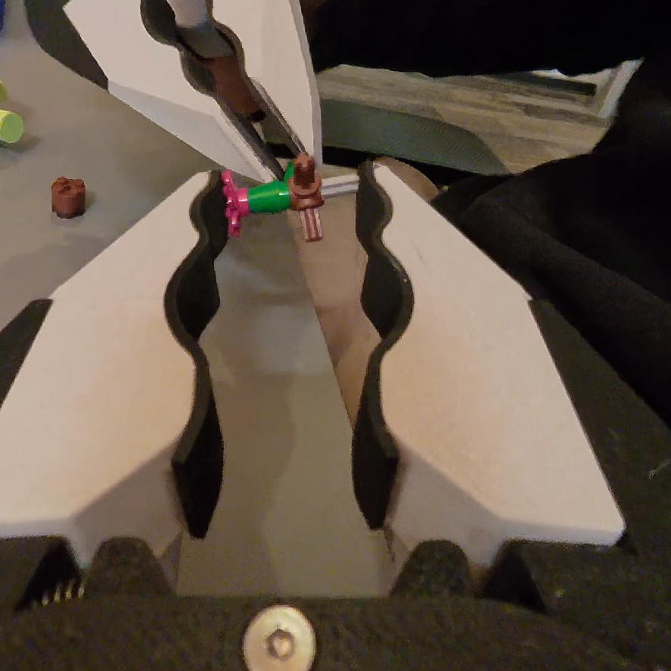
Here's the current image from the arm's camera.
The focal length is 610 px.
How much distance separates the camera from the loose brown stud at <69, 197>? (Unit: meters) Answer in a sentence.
I'd say 0.270 m.
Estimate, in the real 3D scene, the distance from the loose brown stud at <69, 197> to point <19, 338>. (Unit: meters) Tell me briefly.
0.213 m or so.
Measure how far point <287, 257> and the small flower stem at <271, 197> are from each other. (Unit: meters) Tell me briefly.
Straight line: 0.168 m.
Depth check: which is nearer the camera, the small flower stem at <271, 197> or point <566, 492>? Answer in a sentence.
It looks like point <566, 492> is nearer.
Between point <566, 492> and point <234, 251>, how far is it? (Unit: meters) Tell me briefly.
About 0.245 m.
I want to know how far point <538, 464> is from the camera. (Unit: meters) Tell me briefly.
Roughly 0.075 m.
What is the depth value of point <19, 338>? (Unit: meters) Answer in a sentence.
It's 0.084 m away.
